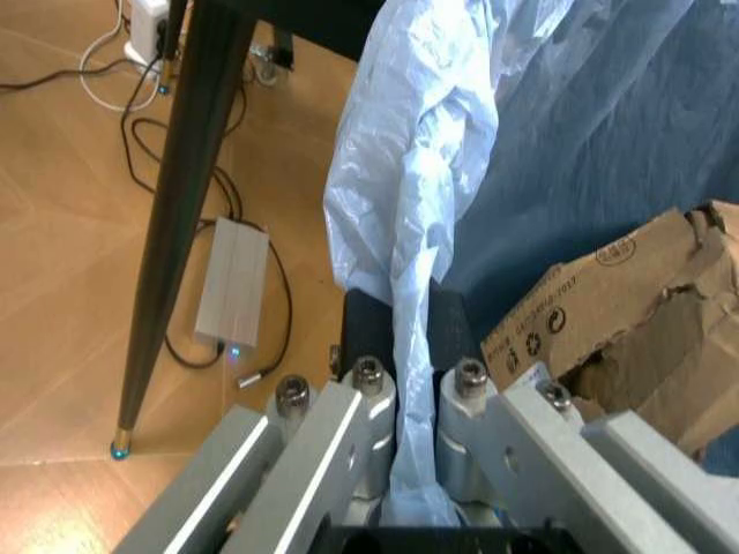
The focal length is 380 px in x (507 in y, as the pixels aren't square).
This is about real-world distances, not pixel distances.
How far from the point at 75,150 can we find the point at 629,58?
1.083 meters

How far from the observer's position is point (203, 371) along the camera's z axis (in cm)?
81.3

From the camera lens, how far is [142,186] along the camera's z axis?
0.916m

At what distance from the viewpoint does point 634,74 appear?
0.505 feet

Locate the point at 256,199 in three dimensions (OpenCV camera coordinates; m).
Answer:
(-0.317, -0.177, 1.068)

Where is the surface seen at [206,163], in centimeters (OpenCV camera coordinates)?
(-15.2, -8.4, 35.1)

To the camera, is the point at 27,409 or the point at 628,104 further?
the point at 27,409

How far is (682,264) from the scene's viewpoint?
144 millimetres

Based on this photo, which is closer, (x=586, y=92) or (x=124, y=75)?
(x=586, y=92)

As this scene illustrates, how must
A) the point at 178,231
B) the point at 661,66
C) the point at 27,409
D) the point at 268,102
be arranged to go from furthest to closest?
the point at 268,102, the point at 27,409, the point at 178,231, the point at 661,66

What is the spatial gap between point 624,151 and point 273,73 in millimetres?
1282

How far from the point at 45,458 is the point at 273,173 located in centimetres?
73.8

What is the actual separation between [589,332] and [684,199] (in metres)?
0.067

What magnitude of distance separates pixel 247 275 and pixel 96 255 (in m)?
0.316

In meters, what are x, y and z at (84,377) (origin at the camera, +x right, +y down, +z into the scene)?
(-0.539, 0.137, 0.704)

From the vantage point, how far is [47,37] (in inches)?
37.39

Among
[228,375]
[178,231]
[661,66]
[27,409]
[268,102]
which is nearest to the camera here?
[661,66]

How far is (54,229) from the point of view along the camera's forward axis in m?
0.780

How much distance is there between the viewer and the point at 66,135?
872mm

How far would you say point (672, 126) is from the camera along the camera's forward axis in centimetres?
16.0

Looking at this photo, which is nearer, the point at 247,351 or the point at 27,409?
the point at 27,409

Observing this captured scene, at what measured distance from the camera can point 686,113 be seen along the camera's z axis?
0.156 m

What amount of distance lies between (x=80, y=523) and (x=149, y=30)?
0.891 m
